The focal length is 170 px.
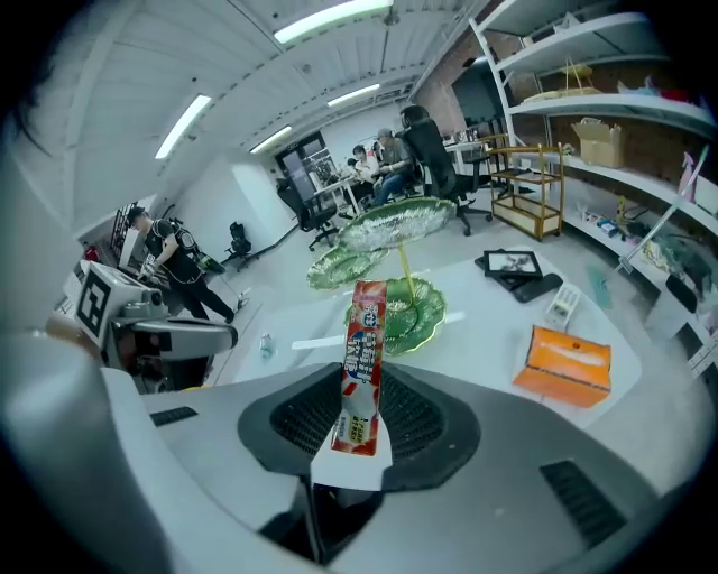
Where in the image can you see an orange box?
(564, 364)

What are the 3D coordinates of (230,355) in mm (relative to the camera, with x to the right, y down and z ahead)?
(-1182, 689, 1231)

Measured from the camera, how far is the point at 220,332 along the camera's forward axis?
0.13 metres

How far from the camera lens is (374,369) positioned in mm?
98

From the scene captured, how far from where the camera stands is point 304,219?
2335 mm

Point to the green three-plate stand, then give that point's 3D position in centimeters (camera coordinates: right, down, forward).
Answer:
(397, 309), at (8.9, 7.5, 41.2)

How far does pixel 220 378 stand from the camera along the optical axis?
1.04 metres

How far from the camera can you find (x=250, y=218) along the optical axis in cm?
360.5

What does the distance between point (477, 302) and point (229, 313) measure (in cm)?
236.5

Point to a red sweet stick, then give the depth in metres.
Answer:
[366,349], 0.103 metres

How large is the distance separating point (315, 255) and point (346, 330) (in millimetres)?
2030

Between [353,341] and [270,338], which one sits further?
[270,338]

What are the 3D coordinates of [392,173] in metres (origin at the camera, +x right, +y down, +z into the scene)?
(0.425, -1.503, 2.155)

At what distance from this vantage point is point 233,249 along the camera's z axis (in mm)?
3566

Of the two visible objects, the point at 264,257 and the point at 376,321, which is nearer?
the point at 376,321

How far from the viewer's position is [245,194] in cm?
331.7

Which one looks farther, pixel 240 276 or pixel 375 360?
pixel 240 276

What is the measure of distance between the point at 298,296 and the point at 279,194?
4.859ft

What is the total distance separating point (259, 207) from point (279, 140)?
2.07 metres

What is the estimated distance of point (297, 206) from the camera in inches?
87.48
